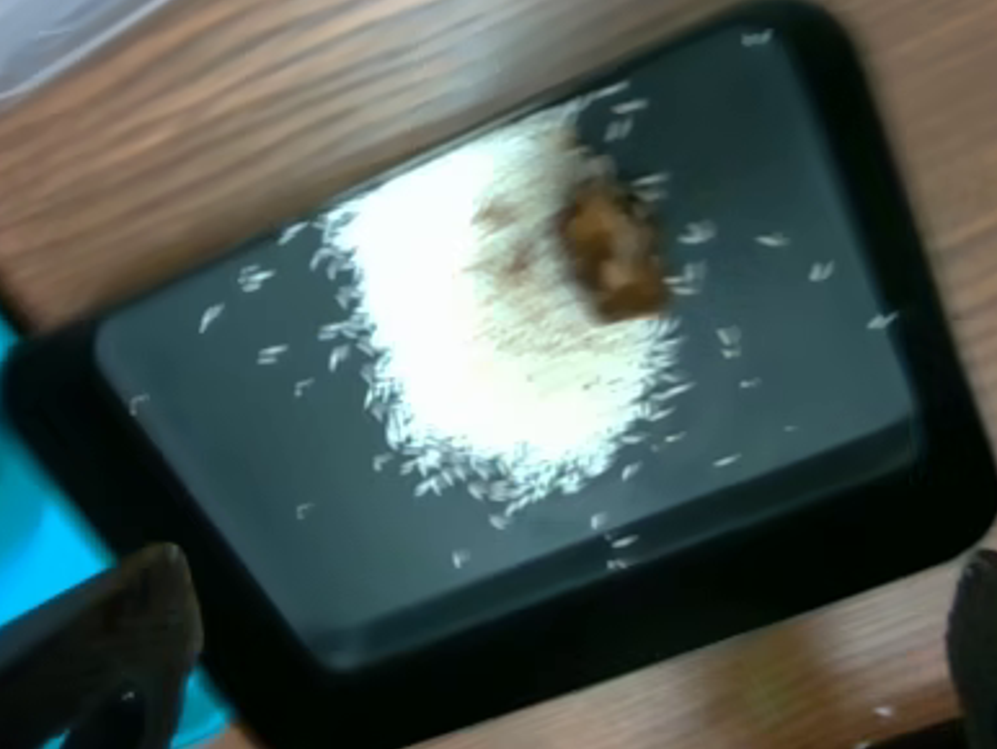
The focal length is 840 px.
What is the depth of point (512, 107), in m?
0.256
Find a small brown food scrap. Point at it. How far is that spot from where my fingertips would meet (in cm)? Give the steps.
Where the fingertips would meet: pixel (567, 594), depth ≈ 9.5 cm
Small brown food scrap: pixel (608, 233), depth ≈ 24.8 cm
Forward = object depth - fingertip depth = 24.8 - 9.5 = 15.3 cm
Right of the fingertips ≈ 1.2 cm
Down from the fingertips ≈ -5.0 cm
Distance = √(forward² + right² + down²) = √(15.3² + 1.2² + (-5.0)²) = 16.1 cm
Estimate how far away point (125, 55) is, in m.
0.254
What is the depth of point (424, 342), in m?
0.281
